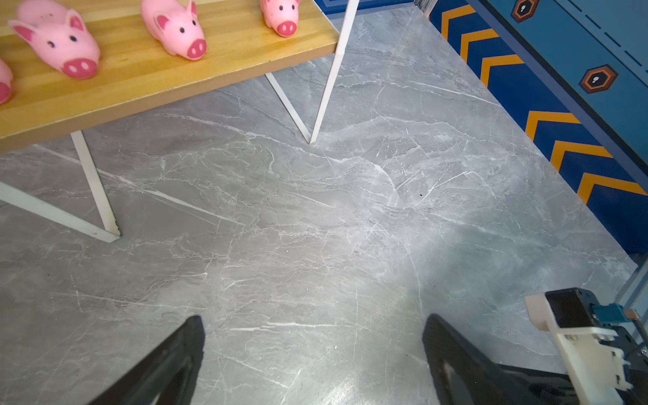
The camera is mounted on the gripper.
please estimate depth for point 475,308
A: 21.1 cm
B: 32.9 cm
B
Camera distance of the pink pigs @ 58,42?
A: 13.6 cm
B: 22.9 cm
A
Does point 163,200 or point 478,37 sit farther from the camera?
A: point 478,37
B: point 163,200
A
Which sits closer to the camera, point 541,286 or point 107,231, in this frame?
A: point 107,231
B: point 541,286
A
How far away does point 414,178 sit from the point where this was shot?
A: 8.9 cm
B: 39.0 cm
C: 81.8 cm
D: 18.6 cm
B
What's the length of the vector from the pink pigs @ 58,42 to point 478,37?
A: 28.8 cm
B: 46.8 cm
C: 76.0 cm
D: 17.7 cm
C
